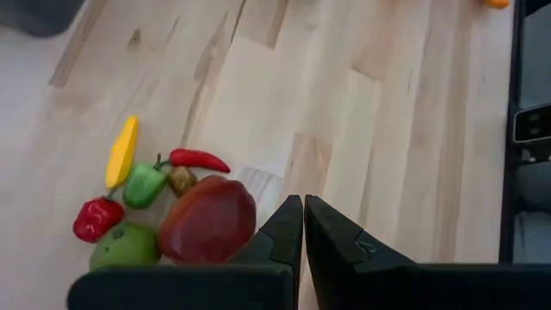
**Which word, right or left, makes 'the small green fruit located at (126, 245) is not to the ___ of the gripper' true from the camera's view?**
right

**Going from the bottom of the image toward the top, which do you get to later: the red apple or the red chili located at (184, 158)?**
the red chili

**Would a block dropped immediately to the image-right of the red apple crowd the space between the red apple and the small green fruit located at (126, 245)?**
no

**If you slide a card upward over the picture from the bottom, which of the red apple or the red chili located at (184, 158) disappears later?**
the red chili

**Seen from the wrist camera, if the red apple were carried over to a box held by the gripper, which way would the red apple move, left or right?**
right

